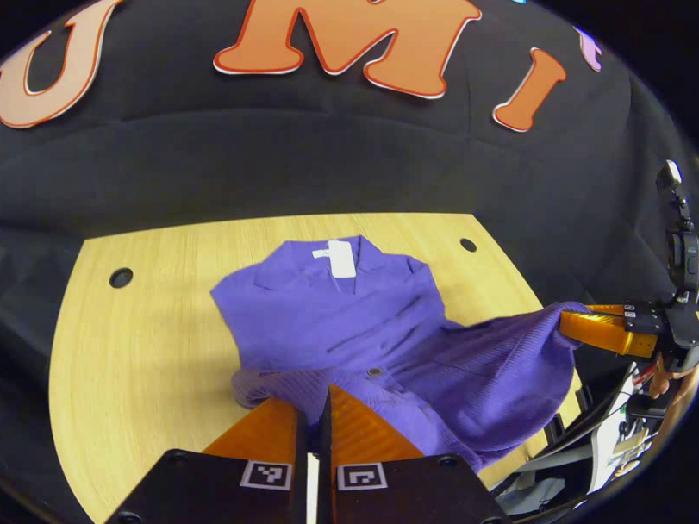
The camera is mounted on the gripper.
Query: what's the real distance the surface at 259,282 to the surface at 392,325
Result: Approximately 19.3 centimetres
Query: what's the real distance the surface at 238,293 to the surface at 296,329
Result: Approximately 10.4 centimetres
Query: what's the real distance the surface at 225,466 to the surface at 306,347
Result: Approximately 25.8 centimetres
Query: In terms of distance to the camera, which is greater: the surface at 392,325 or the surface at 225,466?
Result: The surface at 392,325
